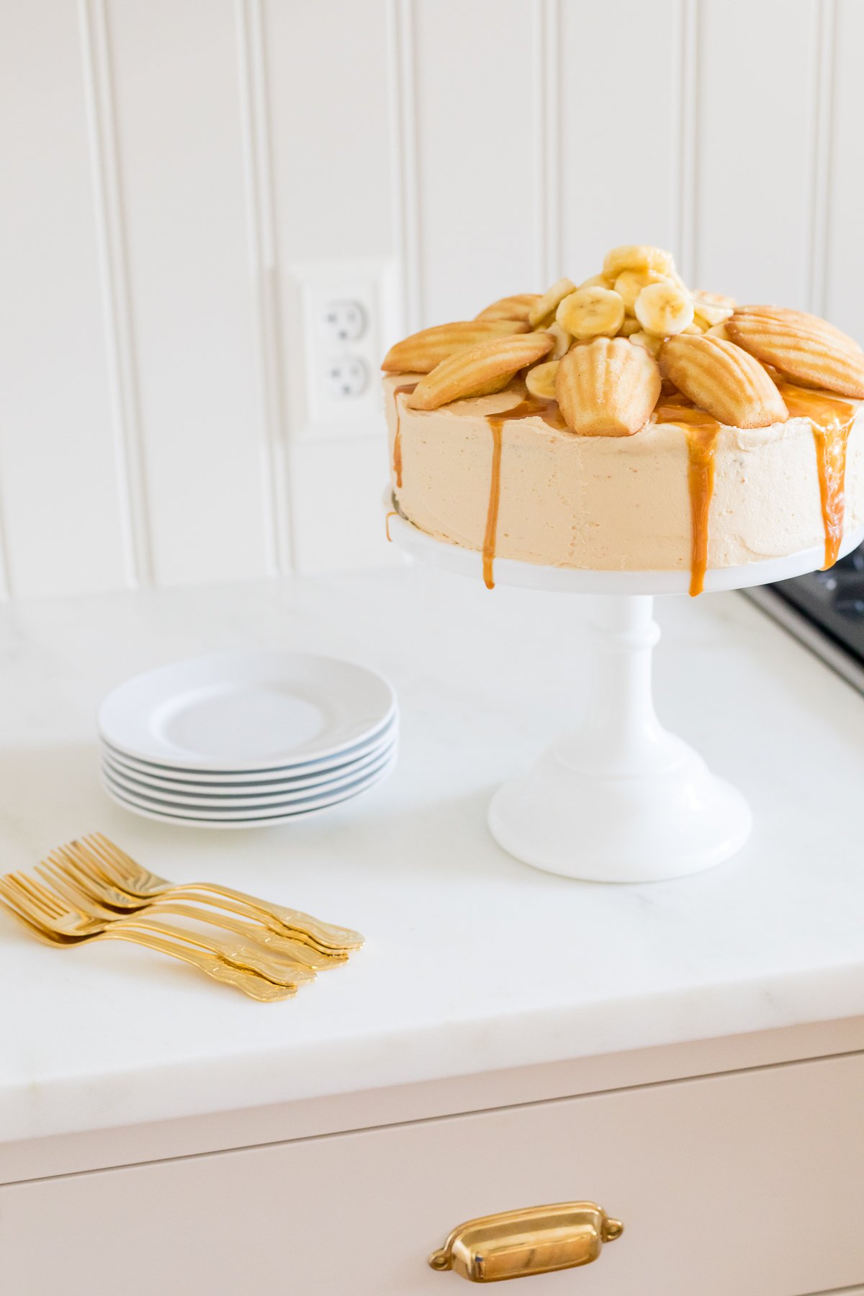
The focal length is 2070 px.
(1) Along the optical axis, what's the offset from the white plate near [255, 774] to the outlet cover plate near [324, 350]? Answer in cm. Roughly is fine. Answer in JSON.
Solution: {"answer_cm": 36}
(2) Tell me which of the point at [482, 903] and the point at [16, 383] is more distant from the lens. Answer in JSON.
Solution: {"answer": "point at [16, 383]"}
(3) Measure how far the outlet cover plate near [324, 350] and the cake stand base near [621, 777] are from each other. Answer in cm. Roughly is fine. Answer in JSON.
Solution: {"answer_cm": 49}
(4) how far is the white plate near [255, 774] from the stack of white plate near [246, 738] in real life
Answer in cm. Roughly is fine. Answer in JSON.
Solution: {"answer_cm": 8}
